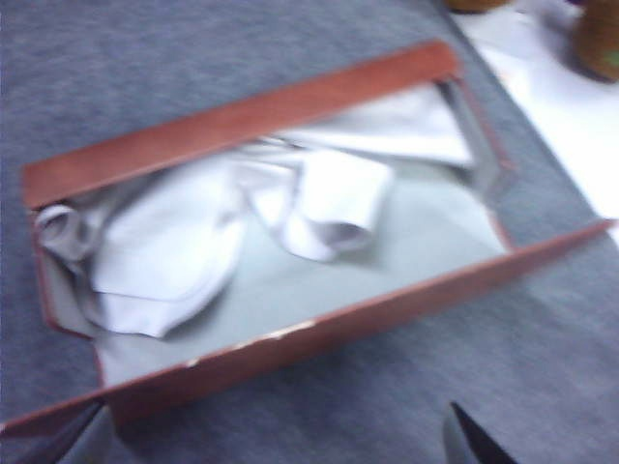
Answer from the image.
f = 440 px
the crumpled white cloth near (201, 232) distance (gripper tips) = 0.082 m
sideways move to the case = left: 0.018 m
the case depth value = 0.154 m
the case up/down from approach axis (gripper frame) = up: 0.042 m
